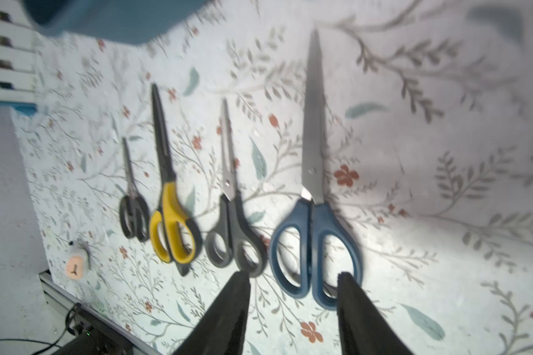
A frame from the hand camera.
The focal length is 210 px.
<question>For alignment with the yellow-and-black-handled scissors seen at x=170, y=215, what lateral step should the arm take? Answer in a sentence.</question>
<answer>For the fingers to line up with the yellow-and-black-handled scissors seen at x=170, y=215, the hand should shift 0.123 metres to the left.</answer>
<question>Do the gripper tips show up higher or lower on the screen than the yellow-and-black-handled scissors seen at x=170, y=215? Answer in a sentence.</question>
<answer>The gripper tips are lower in the picture.</answer>
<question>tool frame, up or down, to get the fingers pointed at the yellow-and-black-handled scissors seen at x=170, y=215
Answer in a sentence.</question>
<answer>For pointing at the yellow-and-black-handled scissors seen at x=170, y=215, the required vertical shift in the gripper's frame is down.</answer>
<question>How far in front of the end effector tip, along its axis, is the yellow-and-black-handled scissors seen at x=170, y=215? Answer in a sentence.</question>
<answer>The approach depth from the fingertips to the yellow-and-black-handled scissors seen at x=170, y=215 is about 0.101 metres.</answer>
